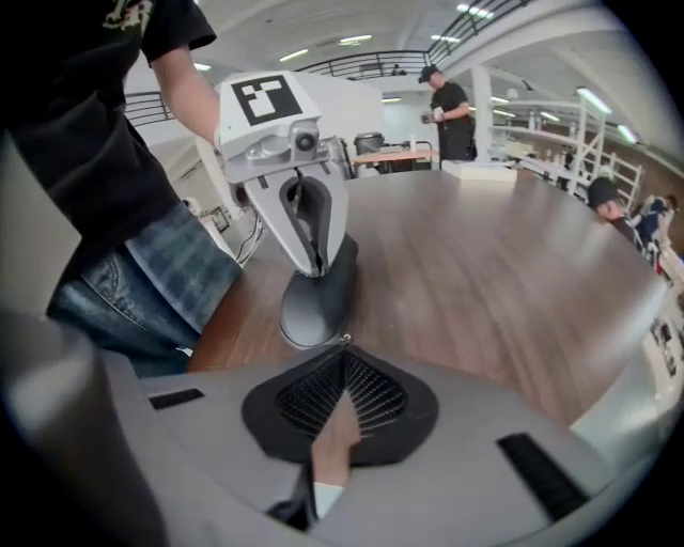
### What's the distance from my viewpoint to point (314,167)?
Approximately 16.6cm

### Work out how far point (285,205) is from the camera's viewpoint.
Approximately 15.1cm

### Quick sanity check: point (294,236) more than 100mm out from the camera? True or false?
True

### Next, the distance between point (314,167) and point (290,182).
Approximately 3.6cm

